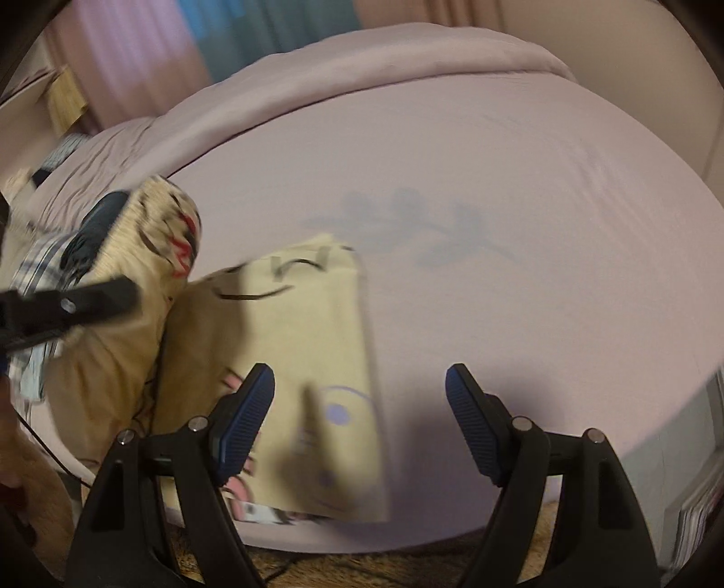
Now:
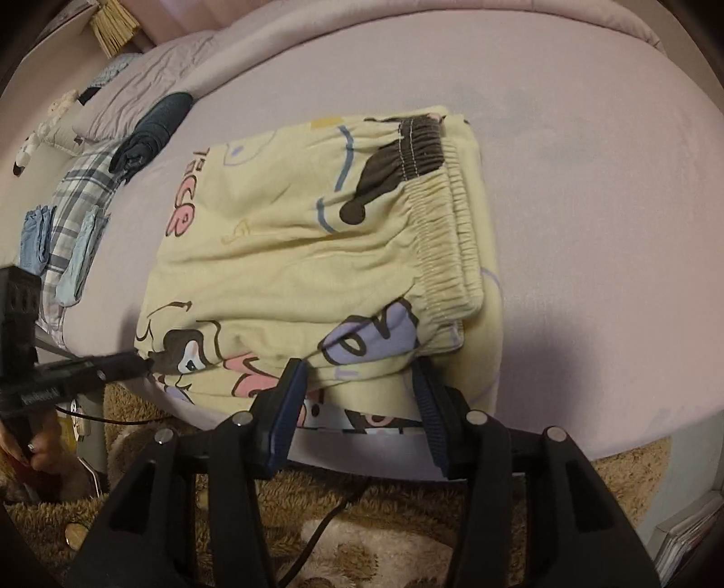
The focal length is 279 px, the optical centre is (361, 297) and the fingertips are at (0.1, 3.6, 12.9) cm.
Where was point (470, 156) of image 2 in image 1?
[348, 284]
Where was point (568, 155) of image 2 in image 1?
[447, 258]
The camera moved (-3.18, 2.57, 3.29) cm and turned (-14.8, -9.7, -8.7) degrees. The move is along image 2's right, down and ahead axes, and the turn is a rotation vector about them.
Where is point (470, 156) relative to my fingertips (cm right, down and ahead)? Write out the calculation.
Match in image 1: (348, 284)
Lens distortion: too large to triangulate
Depth by eye ≈ 12.7 cm
Right of the camera ≈ 5.9 cm
Down from the camera ≈ -7.6 cm
From the fingertips = (right, down, depth) − fingertips = (5.9, -7.6, 12.7) − (0.1, 3.6, 12.9) = (5.8, -11.2, -0.2) cm
Would closing now pinch that exact spot? no
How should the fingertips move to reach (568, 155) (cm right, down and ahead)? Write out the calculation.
Match in image 1: (447, 258)
Lens distortion: too large to triangulate
Depth by eye ≈ 11.0 cm
Right of the camera ≈ 11.9 cm
Down from the camera ≈ -8.2 cm
From the fingertips = (right, down, depth) − fingertips = (11.9, -8.2, 11.0) − (0.1, 3.6, 12.9) = (11.8, -11.8, -1.9) cm
Would closing now pinch that exact spot? no
